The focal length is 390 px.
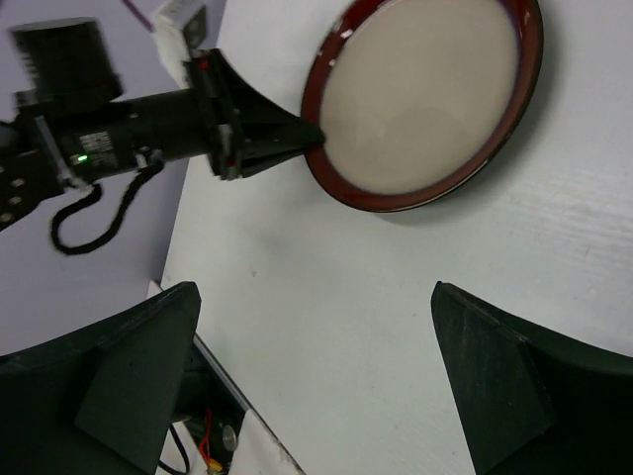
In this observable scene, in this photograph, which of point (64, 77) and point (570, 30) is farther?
point (64, 77)

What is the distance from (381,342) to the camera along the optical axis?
0.312m

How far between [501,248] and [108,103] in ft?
0.978

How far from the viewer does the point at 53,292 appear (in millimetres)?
637

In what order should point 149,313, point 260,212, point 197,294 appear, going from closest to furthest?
point 149,313 → point 197,294 → point 260,212

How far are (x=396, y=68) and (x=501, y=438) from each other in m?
0.289

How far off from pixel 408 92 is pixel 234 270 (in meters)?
0.307

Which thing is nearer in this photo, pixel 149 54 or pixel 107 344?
pixel 107 344

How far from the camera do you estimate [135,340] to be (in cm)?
9.9

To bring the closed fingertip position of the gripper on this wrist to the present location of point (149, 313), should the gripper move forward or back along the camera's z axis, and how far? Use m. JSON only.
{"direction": "back", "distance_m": 0.040}

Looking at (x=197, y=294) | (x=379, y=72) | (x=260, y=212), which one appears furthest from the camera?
(x=260, y=212)

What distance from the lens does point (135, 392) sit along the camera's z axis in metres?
0.099

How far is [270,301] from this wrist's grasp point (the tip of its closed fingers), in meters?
0.293

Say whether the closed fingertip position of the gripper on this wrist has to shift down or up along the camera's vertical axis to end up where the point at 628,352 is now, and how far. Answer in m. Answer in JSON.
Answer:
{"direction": "down", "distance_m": 0.038}

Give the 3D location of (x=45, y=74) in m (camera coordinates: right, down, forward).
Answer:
(-0.176, -0.106, 0.253)

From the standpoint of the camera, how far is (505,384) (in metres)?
0.089

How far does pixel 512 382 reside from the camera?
86mm

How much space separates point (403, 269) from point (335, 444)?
16.8 cm

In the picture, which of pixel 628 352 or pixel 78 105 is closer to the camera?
pixel 628 352

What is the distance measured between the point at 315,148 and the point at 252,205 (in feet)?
0.517

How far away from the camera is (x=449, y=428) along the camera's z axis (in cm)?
26.1

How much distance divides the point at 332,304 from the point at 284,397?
4.72 inches

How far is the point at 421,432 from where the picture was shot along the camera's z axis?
27.7cm

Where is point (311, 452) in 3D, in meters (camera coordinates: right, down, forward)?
(-0.002, 0.202, 0.360)

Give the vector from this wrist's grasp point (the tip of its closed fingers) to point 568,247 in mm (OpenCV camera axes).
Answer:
(145, -14, 70)

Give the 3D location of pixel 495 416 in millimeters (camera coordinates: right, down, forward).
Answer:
(45, 44, 95)

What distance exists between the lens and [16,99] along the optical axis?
262 mm
